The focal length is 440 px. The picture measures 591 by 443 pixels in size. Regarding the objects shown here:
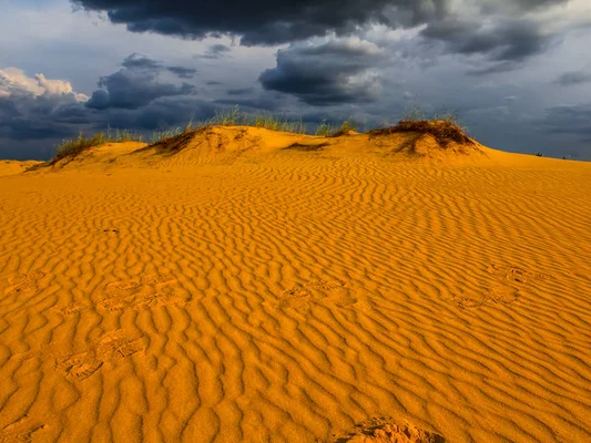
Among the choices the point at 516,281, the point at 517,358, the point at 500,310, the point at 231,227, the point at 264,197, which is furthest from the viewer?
the point at 264,197

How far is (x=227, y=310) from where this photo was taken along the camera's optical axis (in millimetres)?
4771

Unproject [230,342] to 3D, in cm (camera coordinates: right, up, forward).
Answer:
(-61, -114, 410)

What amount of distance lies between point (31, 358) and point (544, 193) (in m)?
11.1

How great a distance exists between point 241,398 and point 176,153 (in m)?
17.3

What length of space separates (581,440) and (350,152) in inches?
589

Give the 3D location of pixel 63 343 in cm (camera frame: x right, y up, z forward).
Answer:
(-215, -114, 409)

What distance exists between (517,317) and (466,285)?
0.94m

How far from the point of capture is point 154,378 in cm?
357

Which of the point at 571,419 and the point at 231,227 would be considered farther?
the point at 231,227

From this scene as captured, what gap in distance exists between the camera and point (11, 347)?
4.07m

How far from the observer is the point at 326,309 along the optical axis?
4.78 meters

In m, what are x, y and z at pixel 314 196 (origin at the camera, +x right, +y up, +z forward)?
(0.47, 0.62, 10.85)

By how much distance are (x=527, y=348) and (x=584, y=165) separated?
14507mm

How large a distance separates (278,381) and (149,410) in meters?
0.98

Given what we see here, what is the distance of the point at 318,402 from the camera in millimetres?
3229

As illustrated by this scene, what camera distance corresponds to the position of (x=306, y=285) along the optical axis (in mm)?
5494

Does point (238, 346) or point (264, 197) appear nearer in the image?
point (238, 346)

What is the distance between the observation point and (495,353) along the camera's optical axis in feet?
12.8

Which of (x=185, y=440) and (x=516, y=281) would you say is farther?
(x=516, y=281)

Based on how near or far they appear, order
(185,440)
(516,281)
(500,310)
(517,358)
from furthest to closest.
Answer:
1. (516,281)
2. (500,310)
3. (517,358)
4. (185,440)

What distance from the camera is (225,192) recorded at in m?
11.5

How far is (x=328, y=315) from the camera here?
4.64 meters
